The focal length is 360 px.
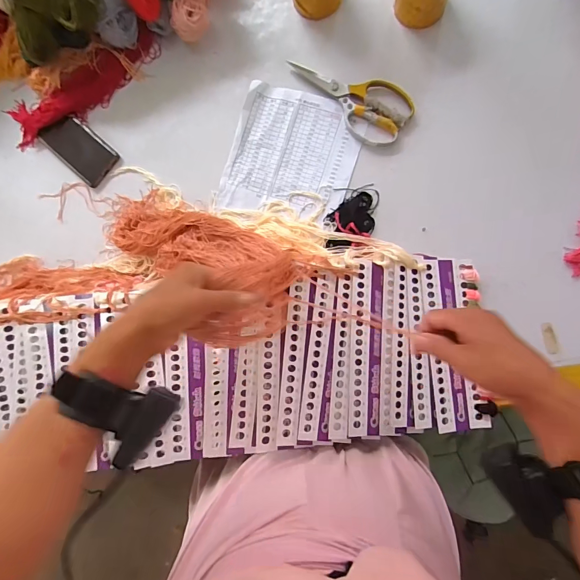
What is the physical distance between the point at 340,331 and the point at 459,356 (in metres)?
0.182

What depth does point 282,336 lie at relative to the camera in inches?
18.97

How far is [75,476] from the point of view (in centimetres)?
29.0

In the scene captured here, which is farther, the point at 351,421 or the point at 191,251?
the point at 191,251

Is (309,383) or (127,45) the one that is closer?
(309,383)

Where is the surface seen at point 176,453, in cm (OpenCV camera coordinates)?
(-15.4, 22.1, 48.8)

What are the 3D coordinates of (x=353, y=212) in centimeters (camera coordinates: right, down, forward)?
(9.9, -11.9, 55.6)

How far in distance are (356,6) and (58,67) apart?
513 mm

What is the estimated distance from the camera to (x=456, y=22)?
0.581m

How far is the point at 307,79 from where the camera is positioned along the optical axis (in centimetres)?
58.6

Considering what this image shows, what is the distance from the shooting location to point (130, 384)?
31.9 centimetres

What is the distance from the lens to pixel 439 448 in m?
0.748

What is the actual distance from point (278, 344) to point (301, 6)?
547 millimetres

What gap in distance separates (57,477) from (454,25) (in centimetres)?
78.4

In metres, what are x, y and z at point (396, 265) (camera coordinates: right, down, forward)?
(0.151, -0.035, 0.512)

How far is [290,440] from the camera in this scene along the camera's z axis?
459 mm

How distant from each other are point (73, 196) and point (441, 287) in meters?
0.640

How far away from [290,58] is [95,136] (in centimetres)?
36.3

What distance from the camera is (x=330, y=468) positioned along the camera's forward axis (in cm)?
41.3

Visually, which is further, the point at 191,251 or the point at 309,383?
the point at 191,251

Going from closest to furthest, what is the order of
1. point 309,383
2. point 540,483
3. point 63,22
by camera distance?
point 540,483 → point 309,383 → point 63,22

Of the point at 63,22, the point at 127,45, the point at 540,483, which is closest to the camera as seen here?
the point at 540,483

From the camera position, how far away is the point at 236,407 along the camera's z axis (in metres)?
0.466
